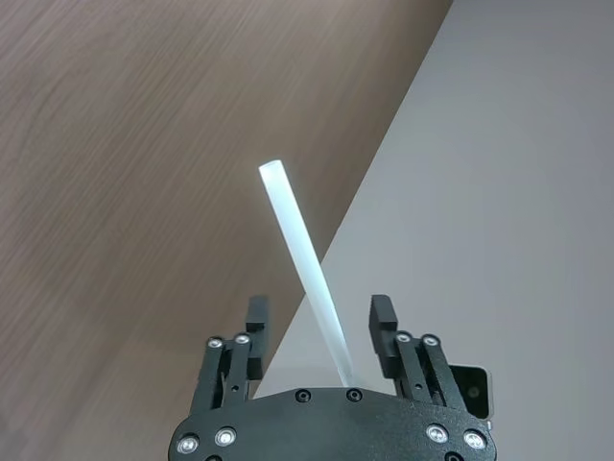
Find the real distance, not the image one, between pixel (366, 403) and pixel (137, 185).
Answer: About 32.4 cm.
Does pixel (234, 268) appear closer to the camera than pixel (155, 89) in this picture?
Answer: No.
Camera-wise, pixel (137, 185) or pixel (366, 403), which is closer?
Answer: Pixel (366, 403).
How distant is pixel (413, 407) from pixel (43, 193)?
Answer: About 30.6 cm.
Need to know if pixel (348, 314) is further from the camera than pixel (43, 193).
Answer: Yes.
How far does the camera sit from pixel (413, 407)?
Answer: About 9.5 cm.
